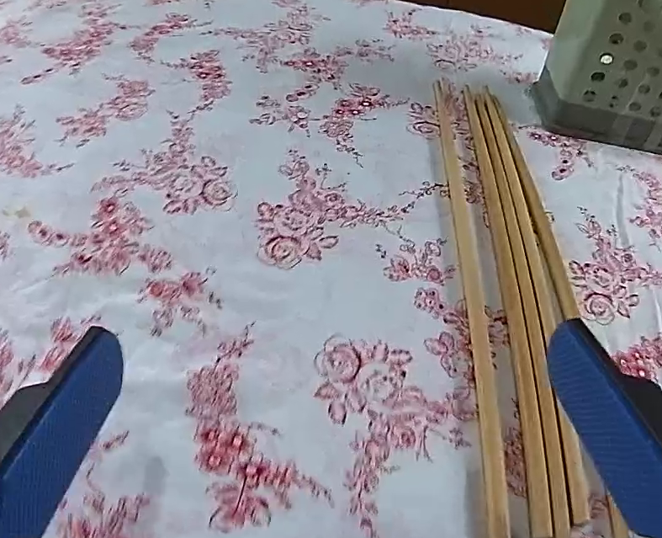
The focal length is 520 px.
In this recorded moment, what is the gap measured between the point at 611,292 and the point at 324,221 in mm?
142

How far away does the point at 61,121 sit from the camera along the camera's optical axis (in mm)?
252

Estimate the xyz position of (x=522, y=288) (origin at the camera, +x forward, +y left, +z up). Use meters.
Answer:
(0.214, -0.082, -0.010)

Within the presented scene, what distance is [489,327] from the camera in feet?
0.683

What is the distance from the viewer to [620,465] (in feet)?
0.265

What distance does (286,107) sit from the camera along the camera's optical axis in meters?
0.283

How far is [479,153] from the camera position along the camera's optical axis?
0.888 ft

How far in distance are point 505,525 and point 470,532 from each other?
12 mm

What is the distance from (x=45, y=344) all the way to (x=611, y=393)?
0.606ft

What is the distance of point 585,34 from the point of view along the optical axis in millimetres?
249

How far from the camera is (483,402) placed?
18.3 cm

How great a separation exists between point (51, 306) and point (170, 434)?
0.237 feet

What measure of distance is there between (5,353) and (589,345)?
0.634 feet

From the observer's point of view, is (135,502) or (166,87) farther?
(166,87)

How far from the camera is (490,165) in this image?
26.4 cm

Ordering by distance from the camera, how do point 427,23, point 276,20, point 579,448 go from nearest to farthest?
point 579,448 < point 276,20 < point 427,23

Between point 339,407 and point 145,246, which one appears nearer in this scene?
point 339,407

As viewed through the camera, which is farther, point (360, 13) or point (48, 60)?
point (360, 13)

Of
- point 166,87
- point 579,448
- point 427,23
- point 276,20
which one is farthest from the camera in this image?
point 427,23

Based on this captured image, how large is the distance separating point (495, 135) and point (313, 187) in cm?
11.5

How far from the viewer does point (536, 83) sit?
323 millimetres

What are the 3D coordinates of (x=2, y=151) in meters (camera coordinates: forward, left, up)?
(0.232, 0.175, 0.055)

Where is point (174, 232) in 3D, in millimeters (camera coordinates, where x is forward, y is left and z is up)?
(218, 68, 14)
